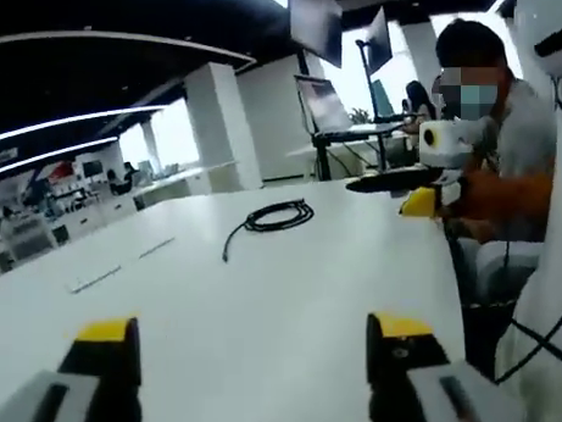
Relative to the camera, the spot at (306,39) sits at a depth of 0.74 metres.
Between the spot at (276,88) and the spot at (360,339), the one closer to the camera is the spot at (360,339).
Of the two, the spot at (232,168) and the spot at (189,127), the one nearest the camera is the spot at (232,168).
